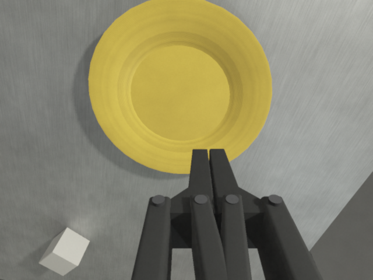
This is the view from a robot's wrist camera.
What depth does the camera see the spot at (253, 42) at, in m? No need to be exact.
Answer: 0.22 metres.
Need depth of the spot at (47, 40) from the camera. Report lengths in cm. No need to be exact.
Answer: 25 centimetres.
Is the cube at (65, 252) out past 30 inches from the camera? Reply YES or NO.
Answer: NO.
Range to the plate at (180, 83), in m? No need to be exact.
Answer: 0.26 metres.
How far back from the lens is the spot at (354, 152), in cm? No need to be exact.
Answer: 30 centimetres.
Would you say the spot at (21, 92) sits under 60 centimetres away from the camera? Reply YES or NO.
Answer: YES.
